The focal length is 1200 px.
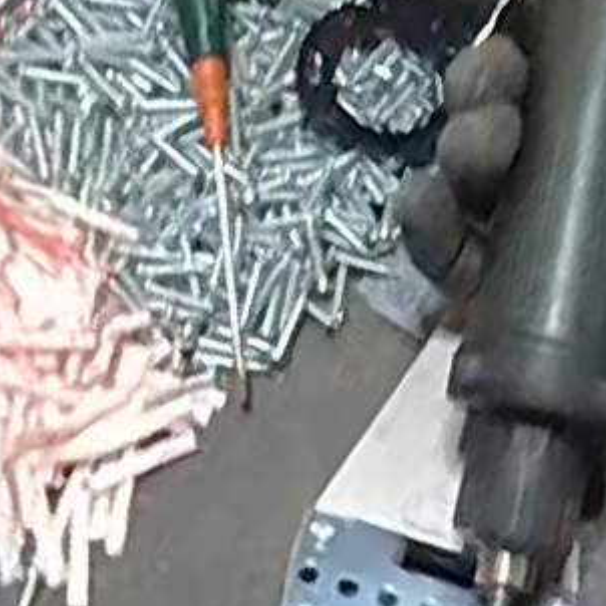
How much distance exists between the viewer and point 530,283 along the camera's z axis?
27.3cm

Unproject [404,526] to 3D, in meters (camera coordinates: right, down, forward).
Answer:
(0.026, 0.056, 0.307)

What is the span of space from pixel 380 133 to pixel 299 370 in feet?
0.257

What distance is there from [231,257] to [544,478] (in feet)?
0.404

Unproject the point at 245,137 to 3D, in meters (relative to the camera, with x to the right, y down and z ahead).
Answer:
(-0.018, -0.051, 0.367)

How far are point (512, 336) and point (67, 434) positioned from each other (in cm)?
13.4

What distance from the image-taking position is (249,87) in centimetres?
37.2

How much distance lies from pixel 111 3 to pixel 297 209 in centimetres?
9.2

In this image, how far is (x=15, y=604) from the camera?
0.329 metres

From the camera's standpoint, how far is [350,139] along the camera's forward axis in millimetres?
370

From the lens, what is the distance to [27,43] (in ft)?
1.228

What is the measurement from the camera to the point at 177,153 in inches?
14.17

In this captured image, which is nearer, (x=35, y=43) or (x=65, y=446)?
(x=65, y=446)

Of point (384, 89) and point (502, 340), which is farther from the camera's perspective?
point (384, 89)

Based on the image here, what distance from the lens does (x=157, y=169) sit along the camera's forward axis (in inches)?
14.14

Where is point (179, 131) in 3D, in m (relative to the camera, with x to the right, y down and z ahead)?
(-0.037, -0.052, 0.362)

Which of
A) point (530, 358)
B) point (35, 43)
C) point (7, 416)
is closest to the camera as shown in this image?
point (530, 358)

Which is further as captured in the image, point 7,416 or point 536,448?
point 7,416

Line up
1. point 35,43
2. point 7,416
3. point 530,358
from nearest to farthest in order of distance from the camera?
1. point 530,358
2. point 7,416
3. point 35,43

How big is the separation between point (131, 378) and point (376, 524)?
0.086 m

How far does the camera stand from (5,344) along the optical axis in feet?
1.104

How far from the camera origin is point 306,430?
0.347 metres
